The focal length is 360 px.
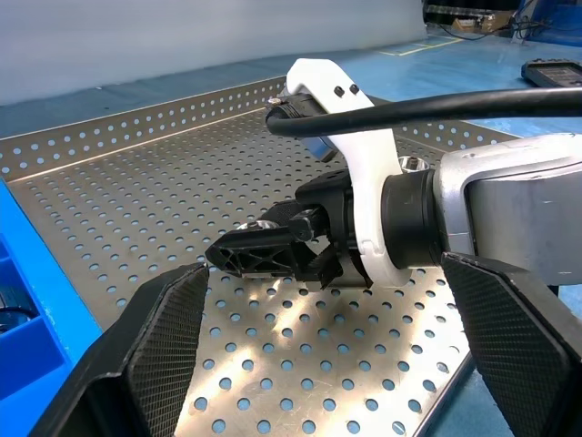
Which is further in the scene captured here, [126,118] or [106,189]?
[126,118]

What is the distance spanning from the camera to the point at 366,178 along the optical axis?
145 millimetres

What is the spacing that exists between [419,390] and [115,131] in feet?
1.149

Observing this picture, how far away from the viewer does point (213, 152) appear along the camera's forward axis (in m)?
0.362

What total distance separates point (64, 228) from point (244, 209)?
13.0 centimetres

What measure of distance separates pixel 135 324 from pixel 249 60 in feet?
2.276

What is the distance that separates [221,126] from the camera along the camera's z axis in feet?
1.366

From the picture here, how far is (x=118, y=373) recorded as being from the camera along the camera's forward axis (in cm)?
5.9

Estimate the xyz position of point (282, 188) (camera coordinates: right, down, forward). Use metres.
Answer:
(-0.007, -0.028, 0.314)

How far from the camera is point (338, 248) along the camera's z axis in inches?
6.29

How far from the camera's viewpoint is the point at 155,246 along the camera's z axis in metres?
0.246

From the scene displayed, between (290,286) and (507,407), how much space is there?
153 mm

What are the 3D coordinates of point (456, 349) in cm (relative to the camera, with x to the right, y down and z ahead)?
(8.9, 7.0, 19.3)

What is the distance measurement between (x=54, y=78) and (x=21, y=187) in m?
0.277

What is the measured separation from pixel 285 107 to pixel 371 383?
135mm

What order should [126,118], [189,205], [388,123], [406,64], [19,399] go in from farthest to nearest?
[406,64], [126,118], [189,205], [19,399], [388,123]

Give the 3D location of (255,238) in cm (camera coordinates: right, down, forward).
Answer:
(-1.7, 0.9, 17.6)

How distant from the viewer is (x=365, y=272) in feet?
0.527

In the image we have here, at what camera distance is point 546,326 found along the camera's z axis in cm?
6.4

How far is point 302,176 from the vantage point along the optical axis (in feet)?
1.093

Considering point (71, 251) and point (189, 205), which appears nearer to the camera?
point (71, 251)

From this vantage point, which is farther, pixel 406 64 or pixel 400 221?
pixel 406 64

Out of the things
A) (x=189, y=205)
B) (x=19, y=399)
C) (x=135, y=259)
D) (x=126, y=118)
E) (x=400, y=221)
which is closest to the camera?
(x=400, y=221)
